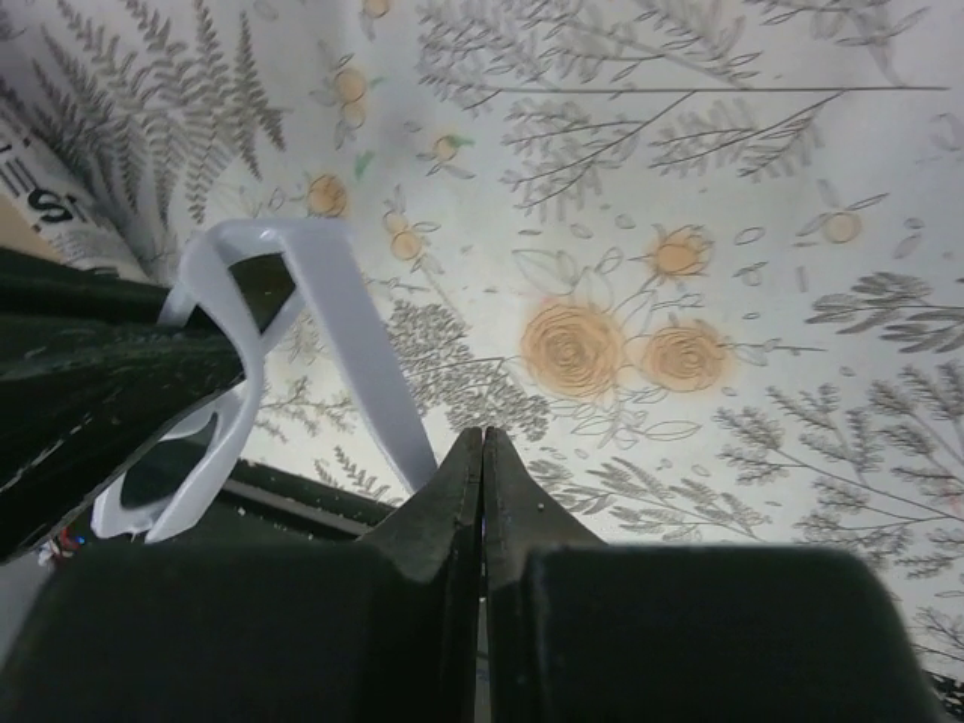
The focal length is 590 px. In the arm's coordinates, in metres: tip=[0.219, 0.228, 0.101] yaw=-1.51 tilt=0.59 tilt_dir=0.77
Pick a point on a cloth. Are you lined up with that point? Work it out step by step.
Cloth: at (657, 247)
Going straight down, the gripper lands at: (577, 327)
Gap right in the image ≈ 0.026 m
Gap up in the image ≈ 0.033 m
Image right, in the arm's axes = (cos(yaw), sin(yaw)) = (cos(-1.51), sin(-1.51)) = (0.061, -0.998)
Image up, in the arm's axes = (-sin(yaw), cos(yaw)) = (0.998, 0.061)
Move = gap right × image right + gap up × image up = 0.026 × (0.061, -0.998) + 0.033 × (0.998, 0.061) = (0.035, -0.024) m
Goal = tip + move = (0.219, 0.228) + (0.035, -0.024) = (0.254, 0.204) m
Distance to move = √(0.035² + (-0.024)²) = 0.042 m
Lined up (within 0.02 m)? 0.042 ≥ 0.02, so no
